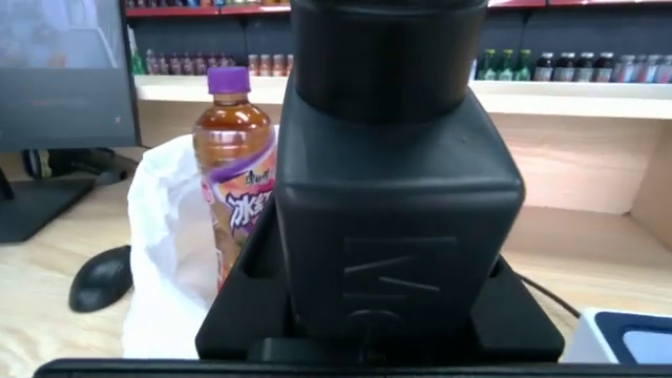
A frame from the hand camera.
**what is distance of point (259, 23) to the camera
[centimetres]**
Somewhere near 179.7 centimeters.

**Is distance camera to point (228, 85) smaller than 10 centimeters? Answer yes or no.**
no

**How far away from the viewer does point (86, 312) sit? [centimetres]**
It's 31.6 centimeters away.

**Can you tell how far point (645, 38) is from the camera? [centimetres]**
Roughly 149.1 centimeters.

